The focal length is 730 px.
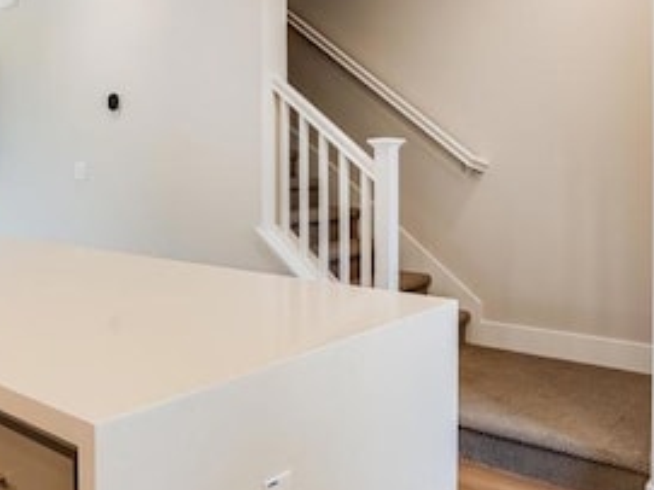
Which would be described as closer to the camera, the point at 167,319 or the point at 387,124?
the point at 167,319

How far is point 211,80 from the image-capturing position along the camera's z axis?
3.72 metres

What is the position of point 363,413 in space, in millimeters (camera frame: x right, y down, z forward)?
(63, 303, 1388)

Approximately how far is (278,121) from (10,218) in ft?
8.35

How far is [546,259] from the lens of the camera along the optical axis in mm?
3912

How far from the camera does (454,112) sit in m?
4.12

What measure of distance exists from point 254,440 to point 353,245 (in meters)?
2.99

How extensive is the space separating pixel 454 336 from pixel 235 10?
2.49 meters

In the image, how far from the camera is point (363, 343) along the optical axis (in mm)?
1370

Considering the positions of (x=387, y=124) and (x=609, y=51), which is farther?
(x=387, y=124)

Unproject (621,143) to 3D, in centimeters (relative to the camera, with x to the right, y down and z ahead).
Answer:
(144, -51, 363)

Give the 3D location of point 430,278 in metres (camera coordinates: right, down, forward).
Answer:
(0.58, 0.17, 4.19)

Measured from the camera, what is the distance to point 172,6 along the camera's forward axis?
3.84 m

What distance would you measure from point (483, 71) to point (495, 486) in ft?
7.17

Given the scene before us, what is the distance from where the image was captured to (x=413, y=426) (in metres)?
1.54

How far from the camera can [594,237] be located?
148 inches

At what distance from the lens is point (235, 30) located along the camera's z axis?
3.58m

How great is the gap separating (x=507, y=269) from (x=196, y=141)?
1.82 metres

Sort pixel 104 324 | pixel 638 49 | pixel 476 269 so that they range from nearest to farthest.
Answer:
pixel 104 324 < pixel 638 49 < pixel 476 269

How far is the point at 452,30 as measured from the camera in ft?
13.3

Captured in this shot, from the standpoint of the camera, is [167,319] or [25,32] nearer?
[167,319]

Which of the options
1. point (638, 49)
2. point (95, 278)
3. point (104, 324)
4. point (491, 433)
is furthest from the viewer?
point (638, 49)

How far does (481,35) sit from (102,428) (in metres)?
3.53
